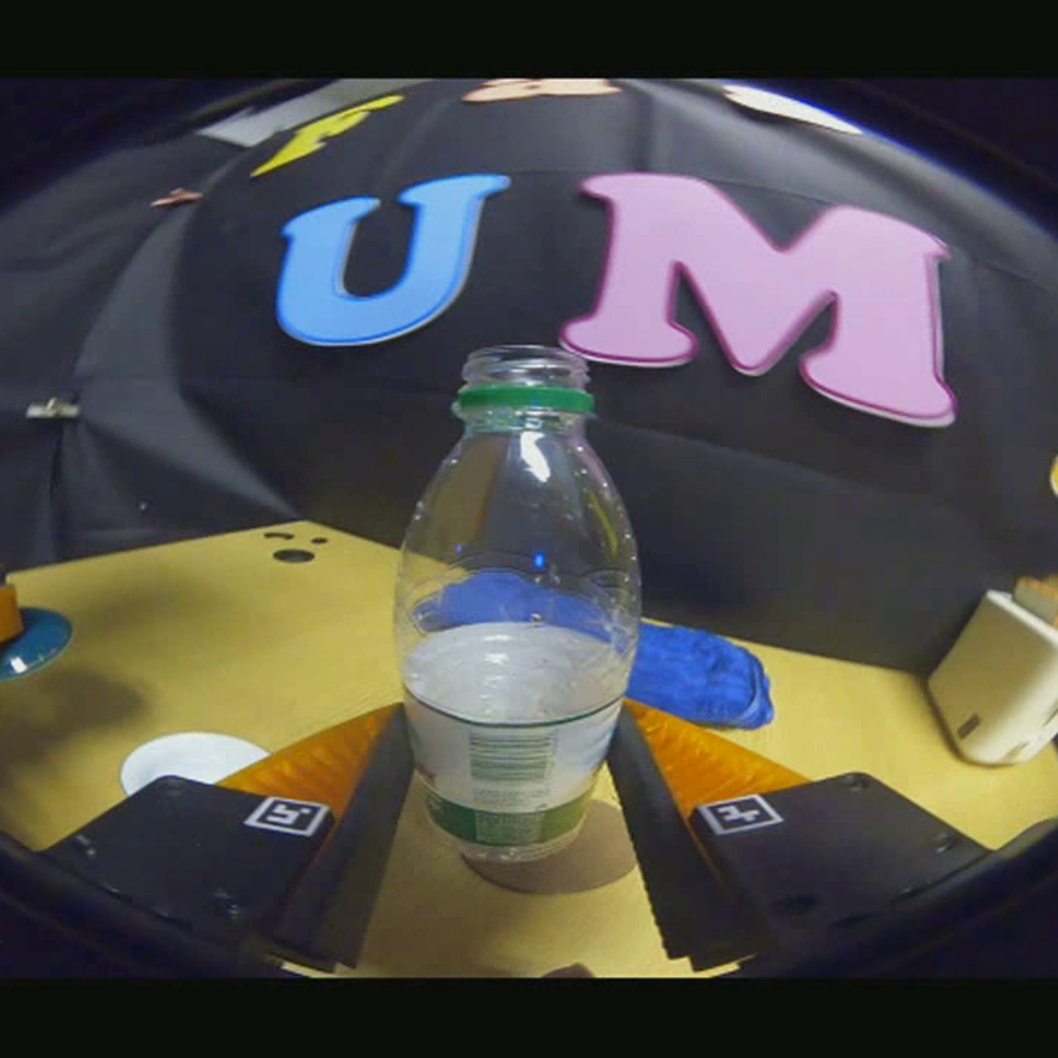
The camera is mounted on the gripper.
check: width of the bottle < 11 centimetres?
yes

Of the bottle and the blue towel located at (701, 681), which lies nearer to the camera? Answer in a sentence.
The bottle is closest.

